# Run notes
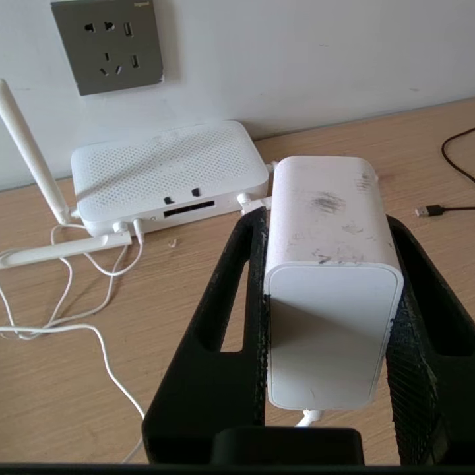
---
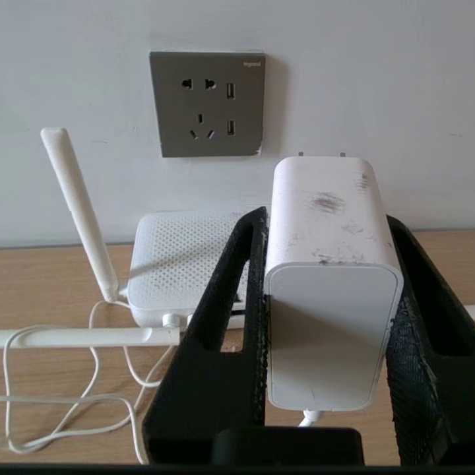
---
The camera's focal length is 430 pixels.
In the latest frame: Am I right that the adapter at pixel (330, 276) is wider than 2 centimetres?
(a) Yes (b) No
(a) Yes

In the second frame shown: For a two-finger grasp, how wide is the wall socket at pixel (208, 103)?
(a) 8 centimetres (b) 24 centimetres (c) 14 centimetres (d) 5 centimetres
(a) 8 centimetres

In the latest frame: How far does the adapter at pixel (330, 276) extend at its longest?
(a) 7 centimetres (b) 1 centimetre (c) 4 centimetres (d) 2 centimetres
(a) 7 centimetres

